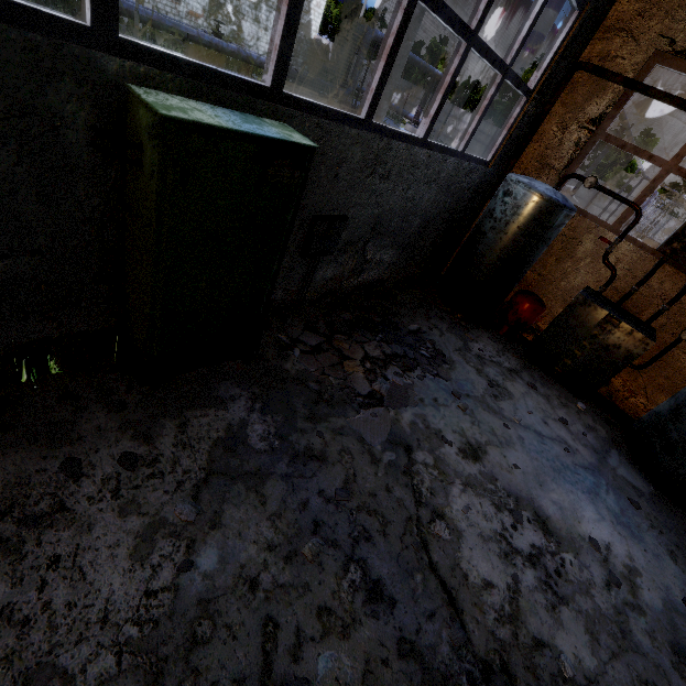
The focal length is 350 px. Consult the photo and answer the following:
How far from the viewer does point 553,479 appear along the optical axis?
487 cm

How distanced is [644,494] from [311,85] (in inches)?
1124

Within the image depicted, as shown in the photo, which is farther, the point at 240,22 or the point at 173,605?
the point at 240,22

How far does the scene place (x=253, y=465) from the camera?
337 centimetres

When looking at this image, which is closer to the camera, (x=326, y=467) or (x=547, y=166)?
(x=326, y=467)

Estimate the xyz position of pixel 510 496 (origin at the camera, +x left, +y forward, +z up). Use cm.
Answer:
(-207, 433, -189)

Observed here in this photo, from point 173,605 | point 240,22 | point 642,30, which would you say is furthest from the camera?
point 240,22

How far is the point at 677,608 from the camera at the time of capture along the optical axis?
13.2ft

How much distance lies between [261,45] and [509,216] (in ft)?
90.1

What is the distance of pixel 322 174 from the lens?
396 cm

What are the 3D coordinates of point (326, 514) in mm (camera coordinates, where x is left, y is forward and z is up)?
(152, 3280, -1607)

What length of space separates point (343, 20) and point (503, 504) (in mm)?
59374

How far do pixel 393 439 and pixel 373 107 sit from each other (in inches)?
150

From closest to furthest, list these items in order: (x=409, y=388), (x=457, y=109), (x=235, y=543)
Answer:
(x=235, y=543)
(x=409, y=388)
(x=457, y=109)

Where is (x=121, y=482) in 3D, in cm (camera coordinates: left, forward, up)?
(178, 284, -113)

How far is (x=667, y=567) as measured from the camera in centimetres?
446

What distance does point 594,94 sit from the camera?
639 cm

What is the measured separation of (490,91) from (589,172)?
531cm

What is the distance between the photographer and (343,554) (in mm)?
3074

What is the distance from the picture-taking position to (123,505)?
8.93 feet

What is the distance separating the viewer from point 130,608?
91.2 inches

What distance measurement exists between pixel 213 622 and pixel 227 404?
1.87 metres

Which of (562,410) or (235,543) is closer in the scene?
(235,543)
